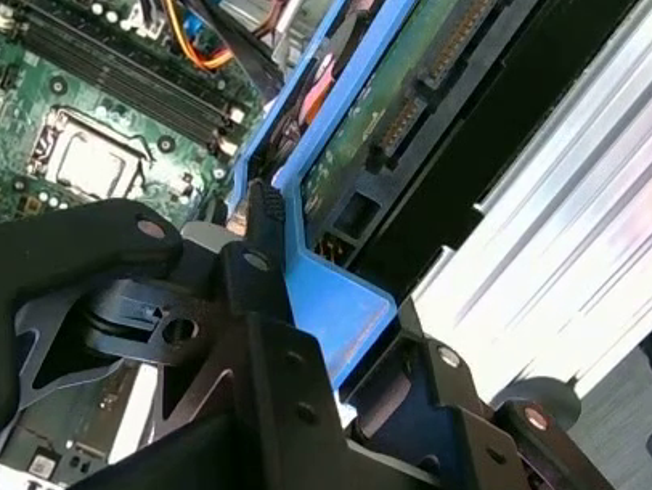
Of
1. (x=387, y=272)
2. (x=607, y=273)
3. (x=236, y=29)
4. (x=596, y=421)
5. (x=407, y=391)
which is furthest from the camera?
(x=596, y=421)

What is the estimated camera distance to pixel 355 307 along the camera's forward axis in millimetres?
132

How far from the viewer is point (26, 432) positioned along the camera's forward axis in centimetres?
34.9

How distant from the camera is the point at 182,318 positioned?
107 millimetres

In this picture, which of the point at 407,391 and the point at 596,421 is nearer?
the point at 407,391

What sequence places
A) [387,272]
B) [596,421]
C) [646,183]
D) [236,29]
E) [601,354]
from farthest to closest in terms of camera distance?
[596,421]
[601,354]
[646,183]
[236,29]
[387,272]

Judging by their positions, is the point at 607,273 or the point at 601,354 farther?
the point at 601,354

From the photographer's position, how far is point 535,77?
0.427 ft

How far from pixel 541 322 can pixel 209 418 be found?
0.466m

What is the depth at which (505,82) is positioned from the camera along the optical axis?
0.132 metres

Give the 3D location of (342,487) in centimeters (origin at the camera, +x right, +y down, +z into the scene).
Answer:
(0.2, 2.8, 7.3)

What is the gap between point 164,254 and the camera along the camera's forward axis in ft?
0.341

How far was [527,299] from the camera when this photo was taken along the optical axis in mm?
499

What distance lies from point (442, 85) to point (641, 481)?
1916 mm

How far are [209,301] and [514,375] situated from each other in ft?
1.531

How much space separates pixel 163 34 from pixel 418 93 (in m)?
0.278

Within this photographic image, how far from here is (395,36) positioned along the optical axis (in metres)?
0.149

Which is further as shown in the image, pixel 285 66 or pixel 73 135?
pixel 73 135

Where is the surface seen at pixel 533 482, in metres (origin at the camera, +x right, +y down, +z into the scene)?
(0.036, 0.042, 0.111)

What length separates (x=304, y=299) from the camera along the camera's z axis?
0.133 metres

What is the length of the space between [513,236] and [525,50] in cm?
36.1

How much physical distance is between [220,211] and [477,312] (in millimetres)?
226

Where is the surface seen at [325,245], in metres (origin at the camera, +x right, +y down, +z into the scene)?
(0.000, 0.000, 0.146)
